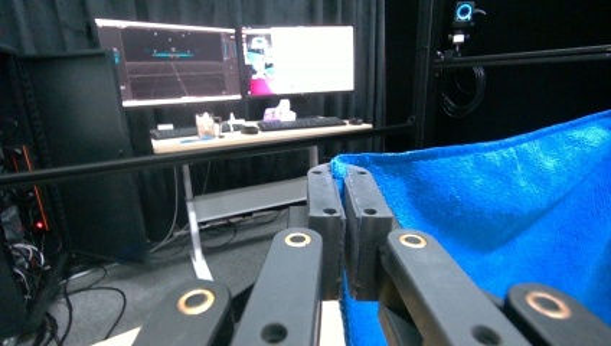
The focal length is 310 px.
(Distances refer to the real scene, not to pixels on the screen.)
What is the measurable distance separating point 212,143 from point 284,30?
77.7 cm

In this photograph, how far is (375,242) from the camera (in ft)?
0.260

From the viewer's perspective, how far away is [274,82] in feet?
5.468

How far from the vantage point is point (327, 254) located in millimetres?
83

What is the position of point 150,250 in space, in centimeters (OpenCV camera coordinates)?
(-90.6, 44.8, 181.7)

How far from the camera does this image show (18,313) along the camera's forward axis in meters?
1.133

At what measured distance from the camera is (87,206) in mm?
1528

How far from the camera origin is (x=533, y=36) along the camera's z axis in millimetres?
1122

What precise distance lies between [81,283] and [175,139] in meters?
0.957

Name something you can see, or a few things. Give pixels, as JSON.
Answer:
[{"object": "blue cloth", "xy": [497, 216]}]

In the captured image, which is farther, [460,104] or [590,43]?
[460,104]

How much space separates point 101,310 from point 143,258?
0.270 meters

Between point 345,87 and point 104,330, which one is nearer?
point 104,330

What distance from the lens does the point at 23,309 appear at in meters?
1.144

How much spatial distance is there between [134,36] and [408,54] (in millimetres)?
1192

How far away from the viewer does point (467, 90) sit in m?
1.390

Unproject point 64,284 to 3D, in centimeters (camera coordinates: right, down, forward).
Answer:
(-121.3, 55.9, 155.7)

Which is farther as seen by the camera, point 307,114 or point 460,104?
point 307,114
